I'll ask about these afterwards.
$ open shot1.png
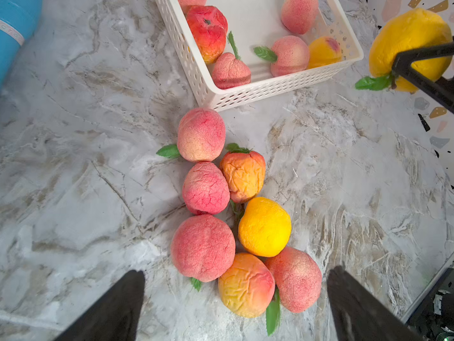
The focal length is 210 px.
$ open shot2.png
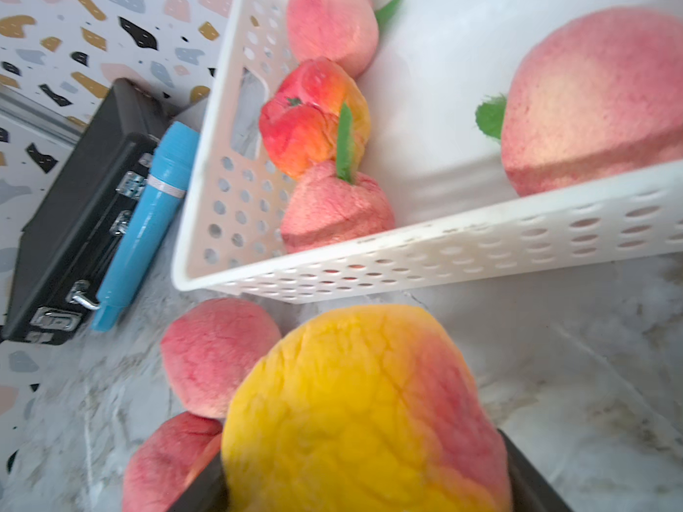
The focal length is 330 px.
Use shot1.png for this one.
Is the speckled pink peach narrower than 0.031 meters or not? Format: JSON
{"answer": false}
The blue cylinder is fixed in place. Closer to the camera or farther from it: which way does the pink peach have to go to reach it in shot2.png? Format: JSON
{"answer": "farther"}
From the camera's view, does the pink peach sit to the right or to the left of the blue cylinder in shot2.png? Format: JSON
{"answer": "right"}
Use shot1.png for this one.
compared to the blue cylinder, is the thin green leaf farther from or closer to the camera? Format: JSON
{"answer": "farther"}
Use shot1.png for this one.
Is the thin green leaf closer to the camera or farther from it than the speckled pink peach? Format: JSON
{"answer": "farther"}
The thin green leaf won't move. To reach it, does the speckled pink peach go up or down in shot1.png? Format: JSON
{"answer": "up"}
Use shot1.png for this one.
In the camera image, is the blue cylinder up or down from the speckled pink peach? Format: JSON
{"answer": "up"}
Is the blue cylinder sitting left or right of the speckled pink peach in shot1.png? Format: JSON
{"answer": "left"}
